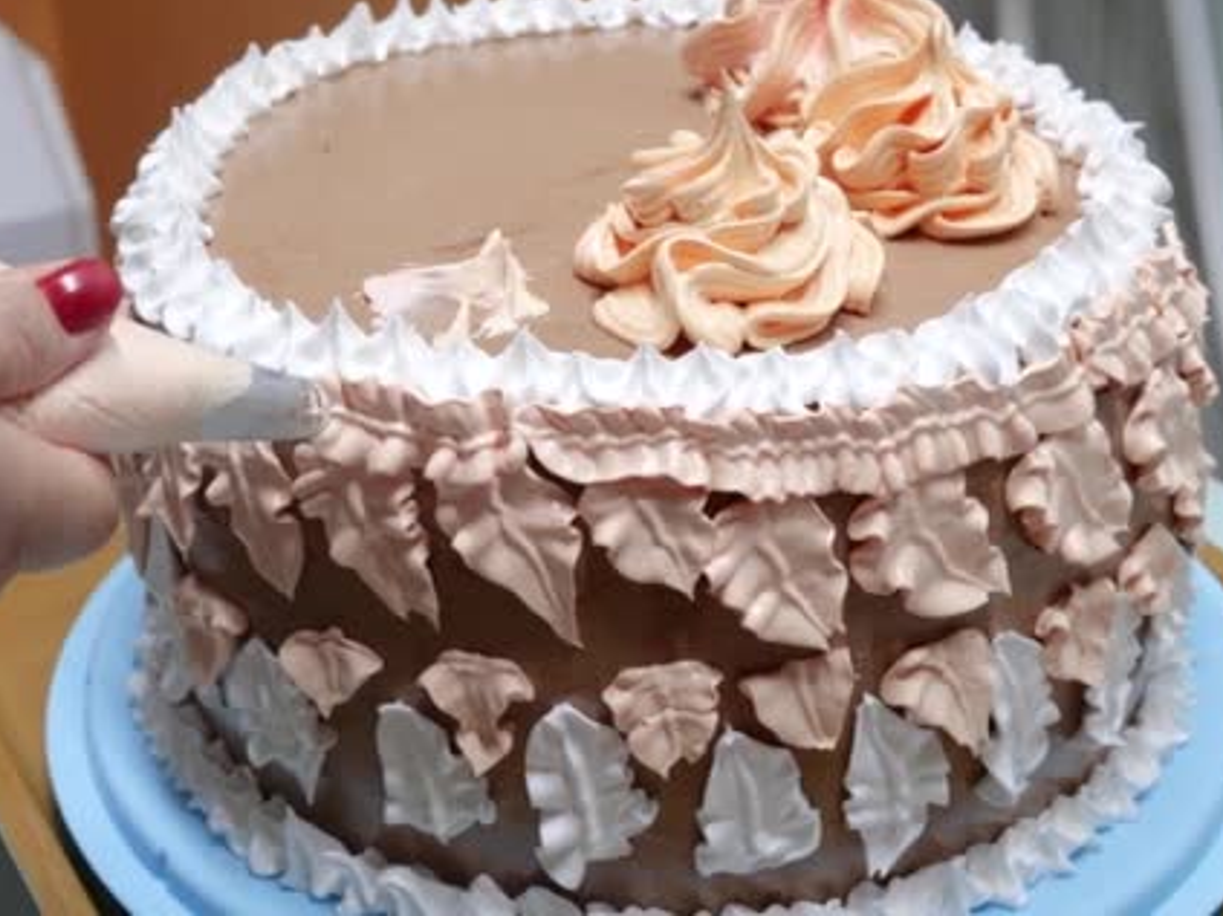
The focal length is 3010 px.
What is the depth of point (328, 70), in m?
0.760
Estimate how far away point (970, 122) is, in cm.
66.6
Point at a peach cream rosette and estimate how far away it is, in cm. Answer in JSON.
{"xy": [730, 244], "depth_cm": 63.1}
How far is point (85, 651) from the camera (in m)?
0.725
